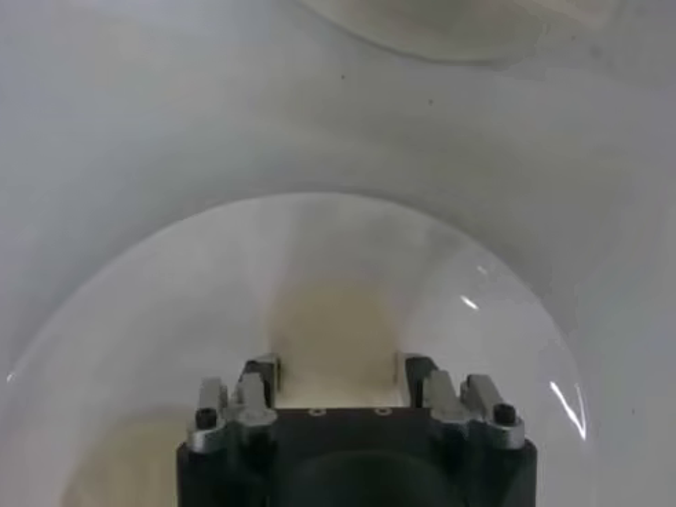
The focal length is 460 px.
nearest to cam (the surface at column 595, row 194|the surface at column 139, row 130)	surface at column 139, row 130
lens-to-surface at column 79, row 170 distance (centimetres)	21.7
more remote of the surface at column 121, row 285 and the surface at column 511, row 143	surface at column 511, row 143
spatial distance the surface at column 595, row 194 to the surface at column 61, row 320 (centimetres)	29.9
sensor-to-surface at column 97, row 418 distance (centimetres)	21.1
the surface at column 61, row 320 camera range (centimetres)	20.0
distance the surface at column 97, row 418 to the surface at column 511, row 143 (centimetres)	26.4
